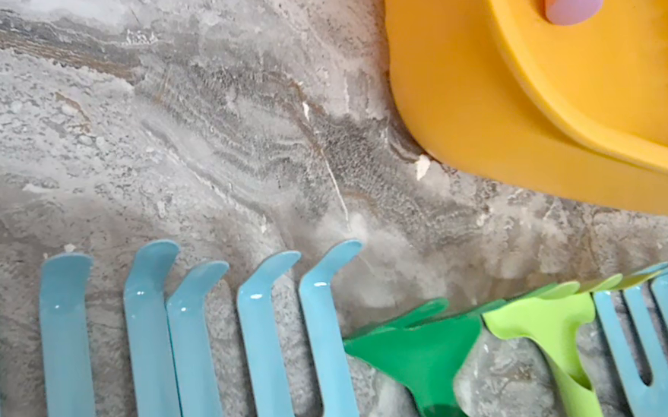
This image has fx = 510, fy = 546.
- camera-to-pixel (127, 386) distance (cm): 14.9
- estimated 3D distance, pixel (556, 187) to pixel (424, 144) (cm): 6.4
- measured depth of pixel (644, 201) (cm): 26.9
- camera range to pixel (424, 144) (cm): 23.4
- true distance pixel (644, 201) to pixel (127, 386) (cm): 24.1
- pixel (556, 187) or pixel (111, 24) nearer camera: pixel (111, 24)
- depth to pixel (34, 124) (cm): 15.1
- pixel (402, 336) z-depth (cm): 20.6
